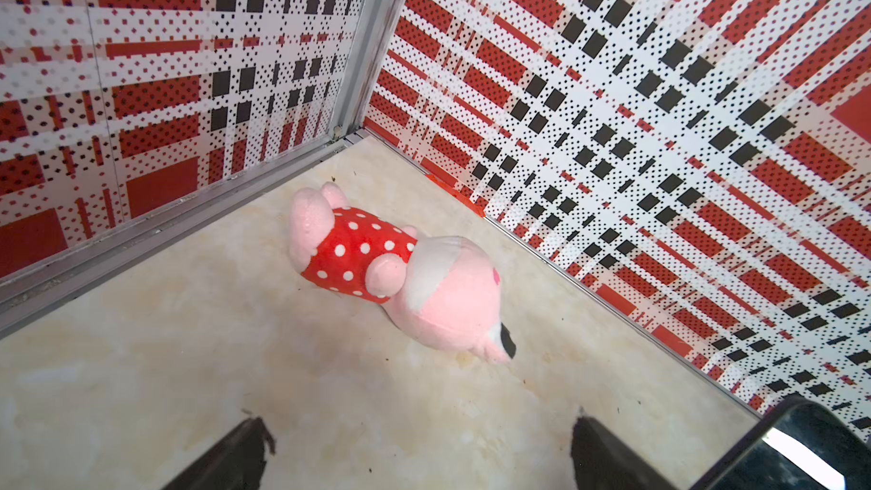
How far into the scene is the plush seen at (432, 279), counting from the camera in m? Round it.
Maybe 0.24m.

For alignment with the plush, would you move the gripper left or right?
Should be right.

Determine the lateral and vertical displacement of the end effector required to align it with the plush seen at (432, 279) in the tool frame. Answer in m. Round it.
Shift 0.01m to the right and 0.04m down.

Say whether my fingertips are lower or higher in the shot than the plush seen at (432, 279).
In the shot, the fingertips appear lower than the plush seen at (432, 279).

